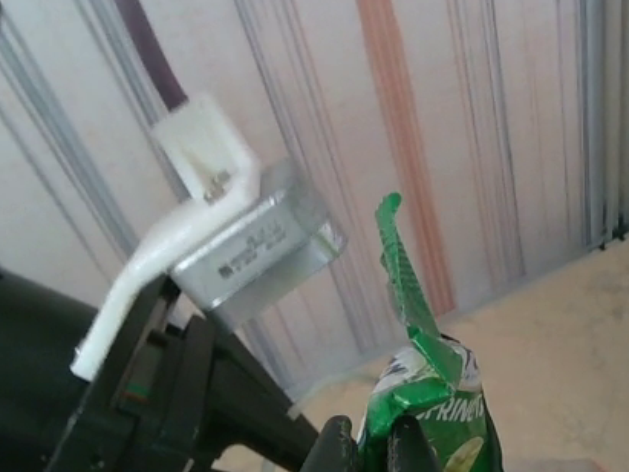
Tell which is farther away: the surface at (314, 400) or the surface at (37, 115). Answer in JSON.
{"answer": "surface at (314, 400)"}
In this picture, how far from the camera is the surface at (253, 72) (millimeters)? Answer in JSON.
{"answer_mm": 551}
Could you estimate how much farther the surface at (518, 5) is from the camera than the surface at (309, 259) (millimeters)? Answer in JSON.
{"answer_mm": 437}
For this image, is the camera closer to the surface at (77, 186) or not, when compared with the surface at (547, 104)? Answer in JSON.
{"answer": true}
